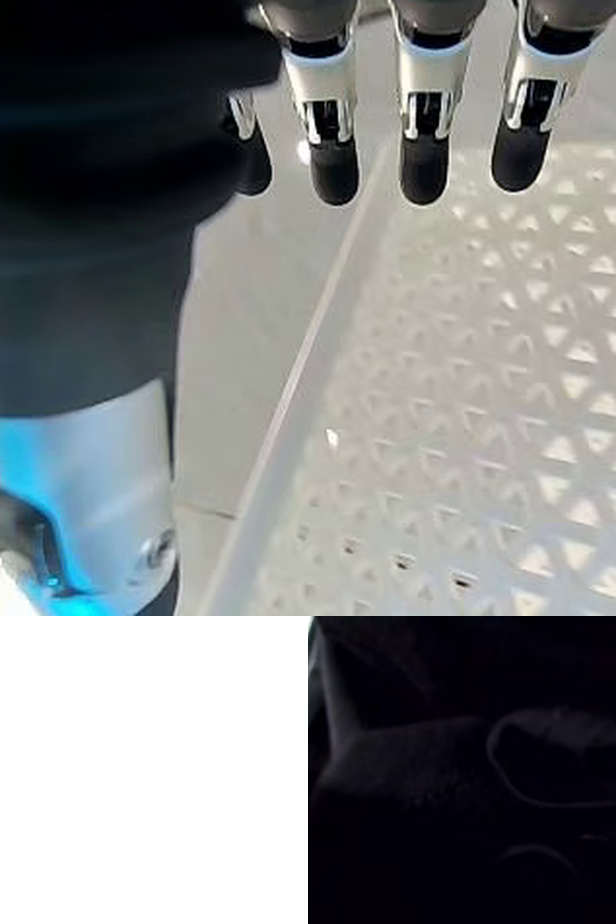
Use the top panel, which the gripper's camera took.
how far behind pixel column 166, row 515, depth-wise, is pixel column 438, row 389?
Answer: About 0.151 m.
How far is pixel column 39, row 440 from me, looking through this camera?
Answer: Roughly 0.066 m from the viewpoint.
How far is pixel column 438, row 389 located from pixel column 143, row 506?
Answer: They're about 0.171 m apart.
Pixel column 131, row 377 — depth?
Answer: 0.066 m, roughly.
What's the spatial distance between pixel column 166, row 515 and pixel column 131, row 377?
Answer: I'd say 0.025 m.
